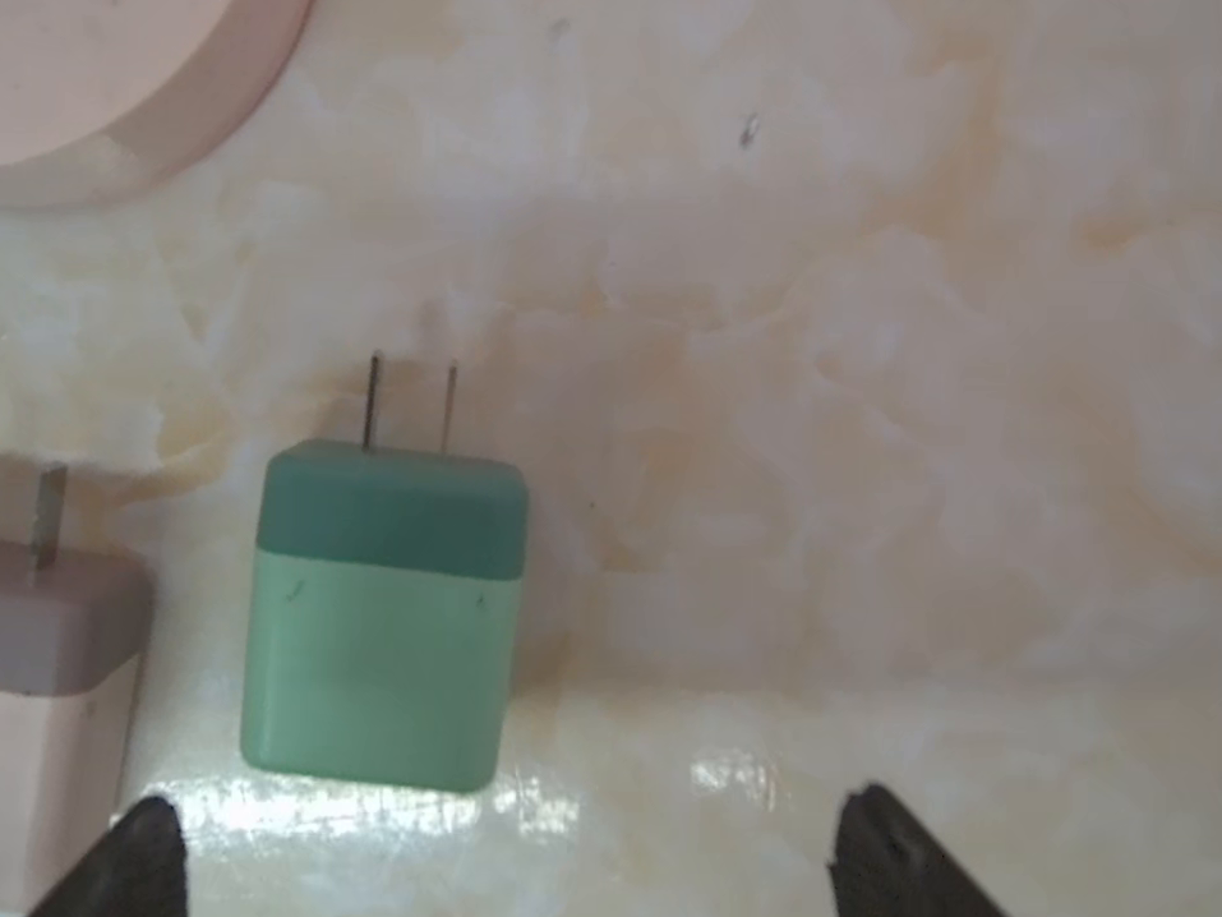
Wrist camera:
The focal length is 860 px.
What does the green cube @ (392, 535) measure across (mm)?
Approx. 40 mm.
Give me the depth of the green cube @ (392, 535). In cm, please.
Approx. 13.0 cm.
